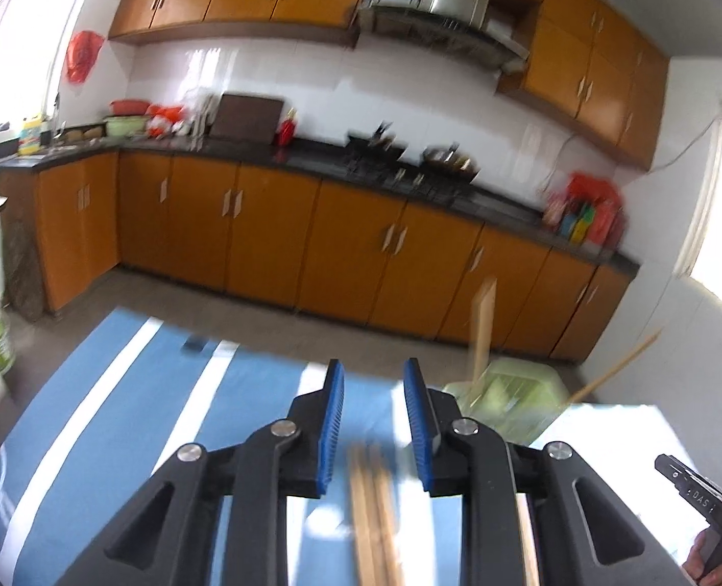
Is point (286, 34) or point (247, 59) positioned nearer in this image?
point (286, 34)

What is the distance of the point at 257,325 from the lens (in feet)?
4.753

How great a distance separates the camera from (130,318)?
39.0 cm

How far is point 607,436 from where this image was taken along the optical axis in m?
0.408

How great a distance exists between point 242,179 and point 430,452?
1382 millimetres

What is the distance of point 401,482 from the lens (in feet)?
0.981

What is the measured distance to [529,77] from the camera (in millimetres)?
1125

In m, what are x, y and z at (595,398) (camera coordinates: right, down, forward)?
(1.487, 0.678, 1.509)

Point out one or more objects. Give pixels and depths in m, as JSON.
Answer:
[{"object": "blue striped cloth", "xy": [120, 419], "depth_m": 0.253}, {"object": "white sheet", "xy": [605, 434], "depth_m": 0.411}, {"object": "pale green utensil basket", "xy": [513, 399], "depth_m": 0.310}]

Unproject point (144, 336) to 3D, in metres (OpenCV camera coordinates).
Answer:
(-0.314, 0.062, 0.372)

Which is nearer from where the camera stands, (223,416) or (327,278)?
(223,416)

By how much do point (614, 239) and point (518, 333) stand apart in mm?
937

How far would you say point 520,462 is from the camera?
0.069 meters

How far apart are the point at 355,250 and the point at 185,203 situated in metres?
0.853

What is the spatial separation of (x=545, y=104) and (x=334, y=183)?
123.3 cm

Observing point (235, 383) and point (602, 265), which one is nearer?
point (235, 383)

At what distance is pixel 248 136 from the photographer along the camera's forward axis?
1567 millimetres

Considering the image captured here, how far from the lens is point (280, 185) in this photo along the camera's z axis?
1249 mm
